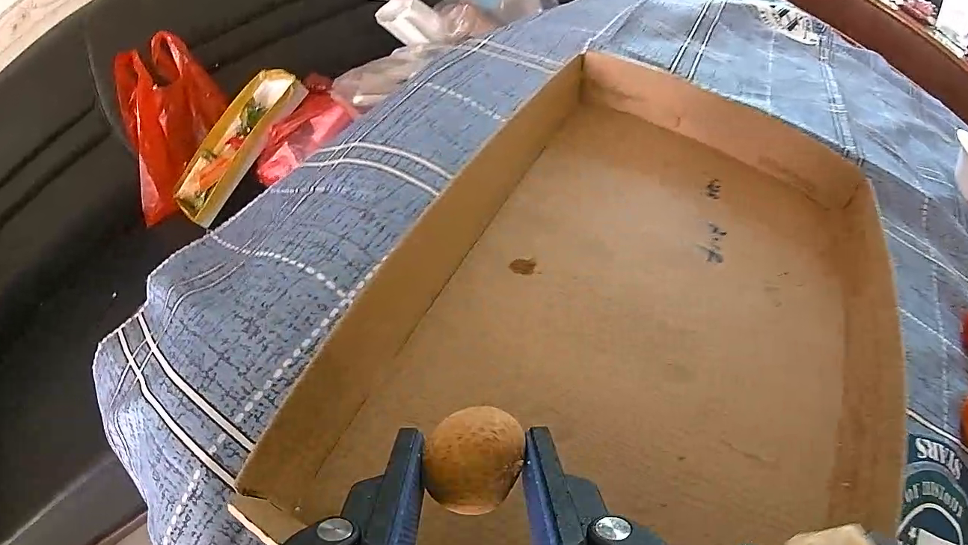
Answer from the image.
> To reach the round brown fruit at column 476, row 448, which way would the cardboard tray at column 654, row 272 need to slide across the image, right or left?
left
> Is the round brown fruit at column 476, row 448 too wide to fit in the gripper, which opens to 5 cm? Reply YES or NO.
NO
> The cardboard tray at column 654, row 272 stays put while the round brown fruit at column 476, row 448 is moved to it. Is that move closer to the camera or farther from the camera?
farther
